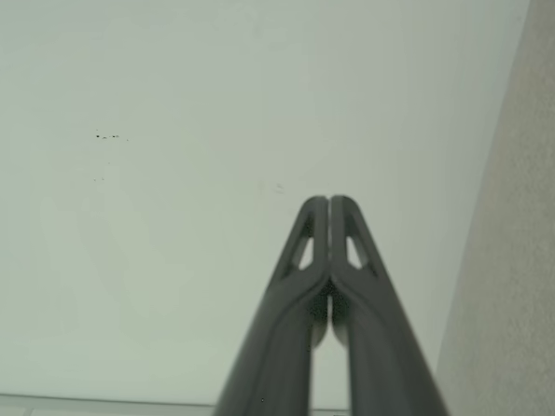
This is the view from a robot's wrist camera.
**distance from pixel (114, 391) to pixel (59, 257)?
1: 42.0 cm 2: 4.6 cm 3: 9.6 cm 4: 20.1 cm**
1: 42.0 cm

**What's the as-the-crow-flies distance from pixel (164, 180) to pixel (139, 42)?
1: 31.8 cm 2: 21.5 cm**
2: 21.5 cm

**I'd like to know which is nearer the camera: pixel (13, 175) or pixel (332, 140).
1: pixel (13, 175) 2: pixel (332, 140)**
2: pixel (332, 140)

**Find out if pixel (164, 180) is farther than 30 cm from the camera
1: Yes 2: No**
1: Yes

**how far away is pixel (139, 42) from the camera in this shot
1: 112.0 cm 2: 31.3 cm 3: 59.2 cm**
3: 59.2 cm

**Give the 3D distance separating pixel (332, 140) and pixel (139, 205).
1: 71.5 cm 2: 15.6 cm 3: 33.4 cm 4: 153.1 cm**
3: 33.4 cm

